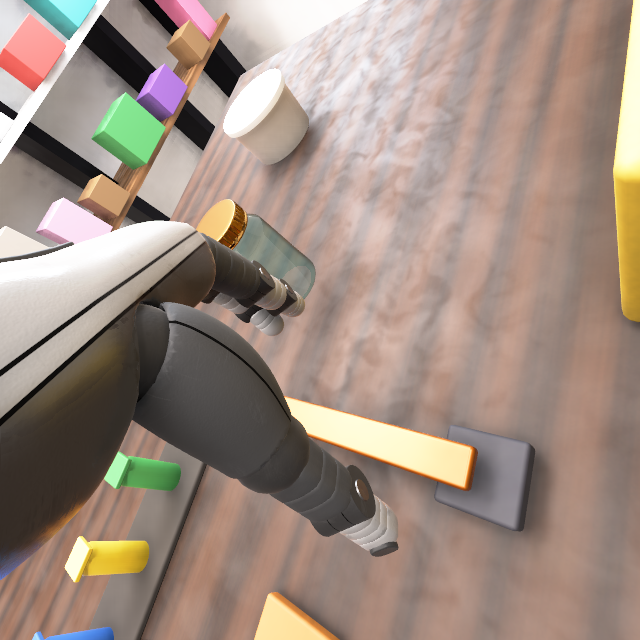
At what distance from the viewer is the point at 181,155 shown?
2.295m

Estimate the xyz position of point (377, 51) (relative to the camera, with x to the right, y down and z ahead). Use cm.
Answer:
(8.2, -38.4, 54.7)

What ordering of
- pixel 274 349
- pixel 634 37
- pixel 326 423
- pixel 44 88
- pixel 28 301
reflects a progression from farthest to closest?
pixel 44 88 → pixel 274 349 → pixel 326 423 → pixel 634 37 → pixel 28 301

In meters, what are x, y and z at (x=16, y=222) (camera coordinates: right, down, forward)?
(-1.368, -0.439, 1.724)

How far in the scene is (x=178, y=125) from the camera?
2241 millimetres

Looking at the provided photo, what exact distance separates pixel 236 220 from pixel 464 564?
310mm

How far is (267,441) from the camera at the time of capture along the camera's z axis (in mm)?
94

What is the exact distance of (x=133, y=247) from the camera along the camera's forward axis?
0.303 feet

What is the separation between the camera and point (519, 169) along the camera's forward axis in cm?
32.7

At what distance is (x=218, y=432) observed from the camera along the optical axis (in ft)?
0.283

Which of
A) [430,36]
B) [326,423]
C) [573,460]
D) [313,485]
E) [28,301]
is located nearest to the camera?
[28,301]

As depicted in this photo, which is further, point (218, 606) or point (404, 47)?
point (404, 47)

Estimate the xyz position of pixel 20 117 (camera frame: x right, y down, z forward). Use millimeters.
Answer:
(-1090, -737, 1392)

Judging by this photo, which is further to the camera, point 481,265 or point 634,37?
point 481,265

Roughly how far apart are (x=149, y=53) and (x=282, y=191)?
7.312 ft

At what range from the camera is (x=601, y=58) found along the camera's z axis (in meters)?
0.324

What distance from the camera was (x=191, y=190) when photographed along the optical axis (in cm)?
74.6

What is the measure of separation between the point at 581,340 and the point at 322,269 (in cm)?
25.2

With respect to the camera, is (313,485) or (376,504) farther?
(376,504)

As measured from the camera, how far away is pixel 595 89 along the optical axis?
0.315 m

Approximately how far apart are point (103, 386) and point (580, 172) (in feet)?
1.156

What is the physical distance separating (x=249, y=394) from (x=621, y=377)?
0.239 meters

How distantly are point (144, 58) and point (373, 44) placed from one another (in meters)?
1.895
